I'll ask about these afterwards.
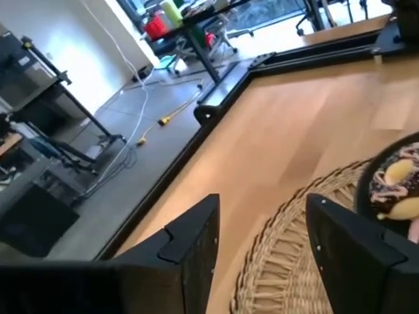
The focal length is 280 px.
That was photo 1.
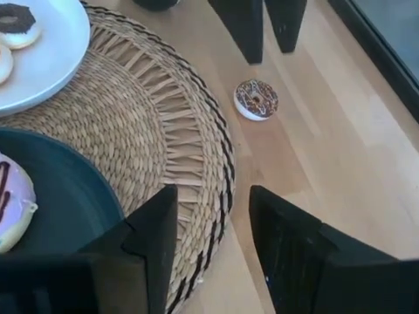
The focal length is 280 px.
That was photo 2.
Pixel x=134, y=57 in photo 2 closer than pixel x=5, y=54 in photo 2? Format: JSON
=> {"answer": false}
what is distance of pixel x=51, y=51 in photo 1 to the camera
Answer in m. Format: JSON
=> {"answer_m": 4.71}
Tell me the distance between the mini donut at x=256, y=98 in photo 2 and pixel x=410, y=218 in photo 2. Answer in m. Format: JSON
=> {"answer_m": 0.20}
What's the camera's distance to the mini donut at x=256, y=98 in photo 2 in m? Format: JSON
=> {"answer_m": 0.31}
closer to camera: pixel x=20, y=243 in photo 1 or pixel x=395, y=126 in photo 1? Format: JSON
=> {"answer": "pixel x=395, y=126 in photo 1"}
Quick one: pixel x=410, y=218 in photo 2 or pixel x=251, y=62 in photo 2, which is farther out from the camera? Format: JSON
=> {"answer": "pixel x=410, y=218 in photo 2"}
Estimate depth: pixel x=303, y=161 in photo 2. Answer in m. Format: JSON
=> {"answer_m": 0.30}
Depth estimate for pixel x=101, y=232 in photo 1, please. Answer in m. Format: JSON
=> {"answer_m": 2.41}
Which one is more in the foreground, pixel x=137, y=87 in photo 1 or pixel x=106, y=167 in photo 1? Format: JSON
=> {"answer": "pixel x=106, y=167 in photo 1"}
